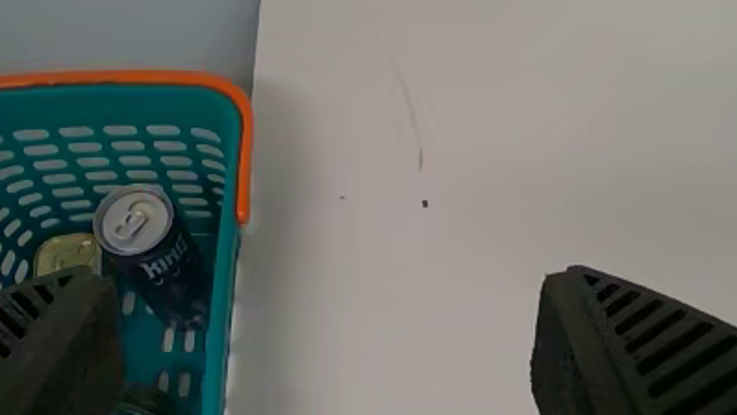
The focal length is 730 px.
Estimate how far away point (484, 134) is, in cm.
53.0
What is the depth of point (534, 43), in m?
0.567
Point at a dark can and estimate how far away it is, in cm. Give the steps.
Location: (143, 234)
Edges: (129, 277), (190, 236)
Size in the image = sqrt((190 - 129)**2 + (277 - 236)**2) = 73 px
Physical size ~ 5.0 cm
Distance from the camera = focal length * physical size / size in the image = 730 * 5.0 / 73 = 50.0 cm
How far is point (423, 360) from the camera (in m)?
0.454
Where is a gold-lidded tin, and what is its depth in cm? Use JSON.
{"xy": [73, 251], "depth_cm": 59.4}
